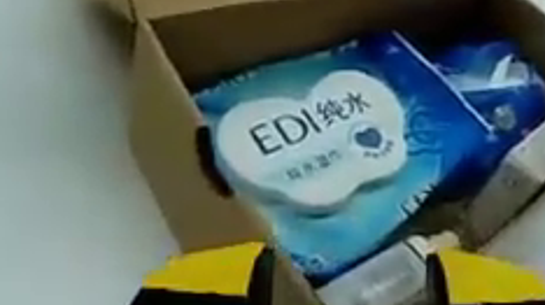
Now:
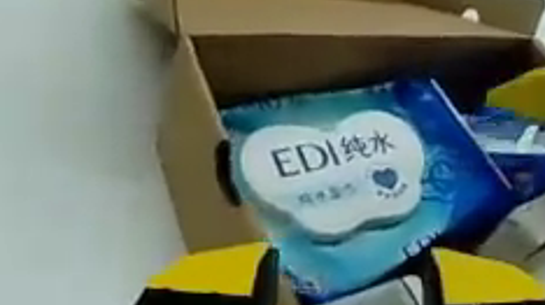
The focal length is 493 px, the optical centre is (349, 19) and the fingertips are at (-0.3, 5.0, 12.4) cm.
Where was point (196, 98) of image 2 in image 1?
[166, 84]
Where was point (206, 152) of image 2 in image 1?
[184, 140]
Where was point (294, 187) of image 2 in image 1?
[279, 163]
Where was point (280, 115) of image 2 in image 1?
[250, 89]
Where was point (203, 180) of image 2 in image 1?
[184, 167]
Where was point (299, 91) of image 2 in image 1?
[266, 62]
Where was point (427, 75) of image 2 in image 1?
[389, 27]
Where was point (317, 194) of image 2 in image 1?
[304, 167]
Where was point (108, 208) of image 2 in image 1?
[81, 197]
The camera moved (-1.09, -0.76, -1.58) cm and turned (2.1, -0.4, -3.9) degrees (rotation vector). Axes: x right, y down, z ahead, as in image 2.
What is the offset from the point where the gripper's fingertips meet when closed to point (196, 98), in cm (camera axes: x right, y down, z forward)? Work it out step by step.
Match in image 1: (166, 84)
Lens distortion: too large to triangulate
Depth: about 19.8 cm
Right of the camera: about -6.4 cm
Down from the camera: about 3.3 cm
Offset = (right, down, depth) - fingertips = (-6.4, 3.3, 19.8) - (-0.3, 5.0, 12.4) = (-6.1, -1.7, 7.4) cm
Between the fingers? no
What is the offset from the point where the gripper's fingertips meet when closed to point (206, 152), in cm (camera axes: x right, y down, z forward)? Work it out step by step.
Match in image 1: (184, 140)
Lens distortion: too large to triangulate
Depth: about 19.3 cm
Right of the camera: about -5.9 cm
Down from the camera: about 5.5 cm
Offset = (right, down, depth) - fingertips = (-5.9, 5.5, 19.3) - (-0.3, 5.0, 12.4) = (-5.6, 0.5, 6.9) cm
Between the fingers? no
